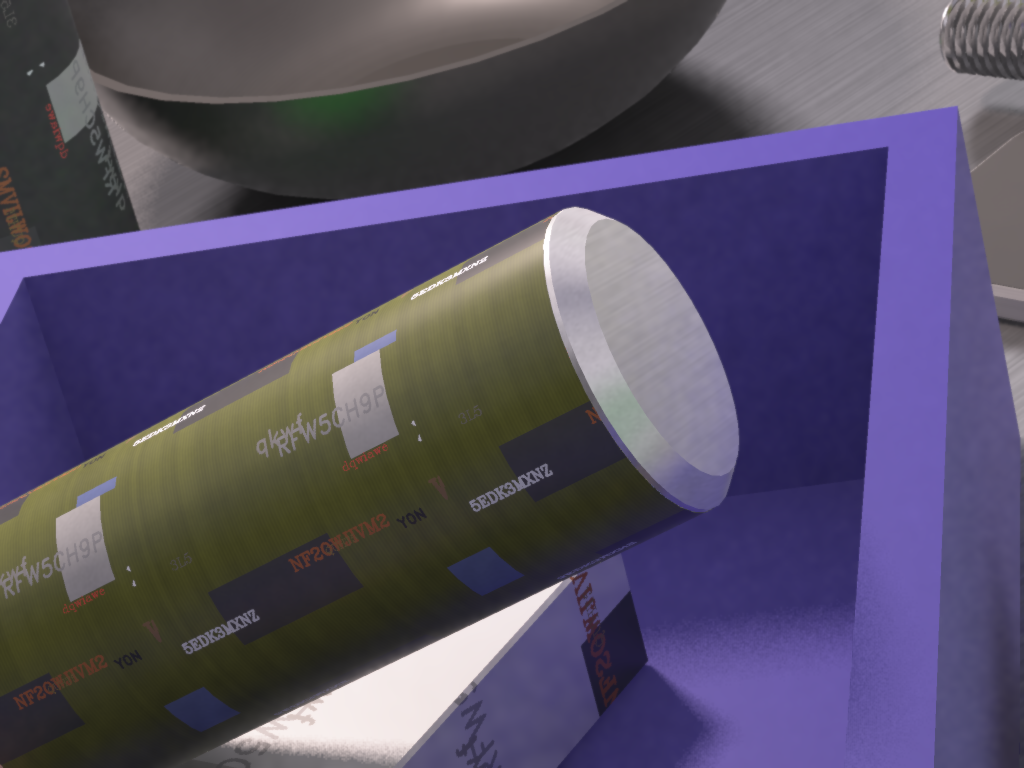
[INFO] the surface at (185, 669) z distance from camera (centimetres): 57.6
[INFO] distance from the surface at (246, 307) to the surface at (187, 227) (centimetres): 2.1
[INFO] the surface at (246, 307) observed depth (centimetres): 70.7
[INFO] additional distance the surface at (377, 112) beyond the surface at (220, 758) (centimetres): 19.4
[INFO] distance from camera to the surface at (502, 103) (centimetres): 81.9
